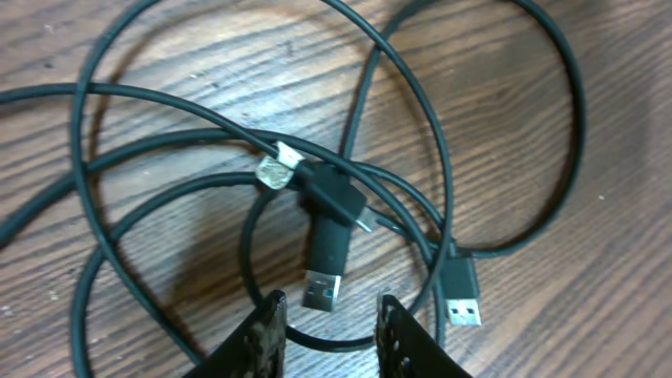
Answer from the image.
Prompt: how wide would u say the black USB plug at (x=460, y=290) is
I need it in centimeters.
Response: Roughly 1.4 cm

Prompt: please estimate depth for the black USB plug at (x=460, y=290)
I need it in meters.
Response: Roughly 0.135 m

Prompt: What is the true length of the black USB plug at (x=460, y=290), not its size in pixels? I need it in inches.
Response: Roughly 1.1 in

